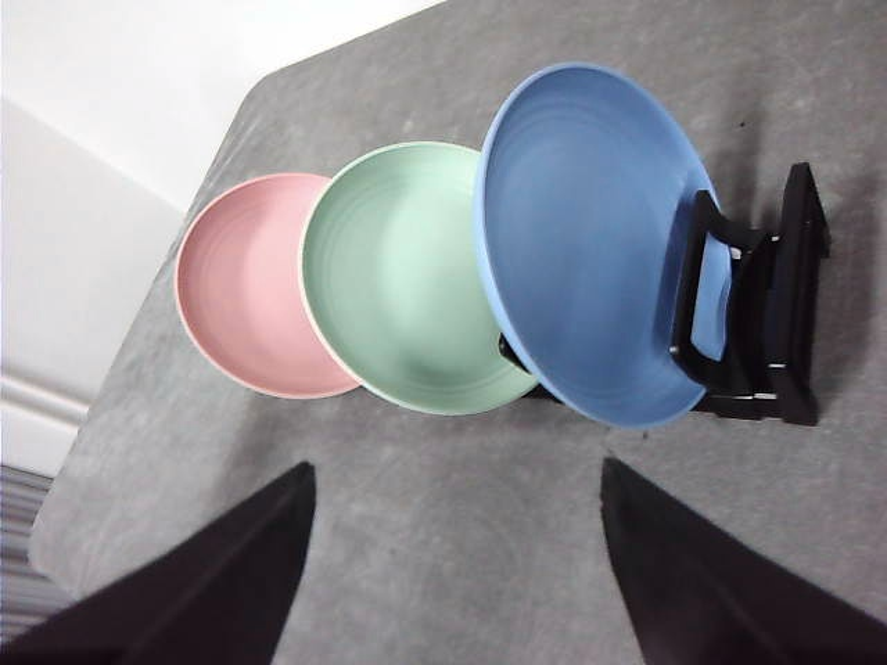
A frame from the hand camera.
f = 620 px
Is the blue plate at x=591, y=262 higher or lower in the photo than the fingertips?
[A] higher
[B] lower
[A] higher
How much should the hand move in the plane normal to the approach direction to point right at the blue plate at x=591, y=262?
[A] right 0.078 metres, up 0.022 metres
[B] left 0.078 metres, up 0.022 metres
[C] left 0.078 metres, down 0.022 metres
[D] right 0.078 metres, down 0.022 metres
[D] right 0.078 metres, down 0.022 metres
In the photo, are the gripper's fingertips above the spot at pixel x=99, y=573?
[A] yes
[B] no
[A] yes
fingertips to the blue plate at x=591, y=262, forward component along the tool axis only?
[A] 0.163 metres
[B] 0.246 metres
[B] 0.246 metres
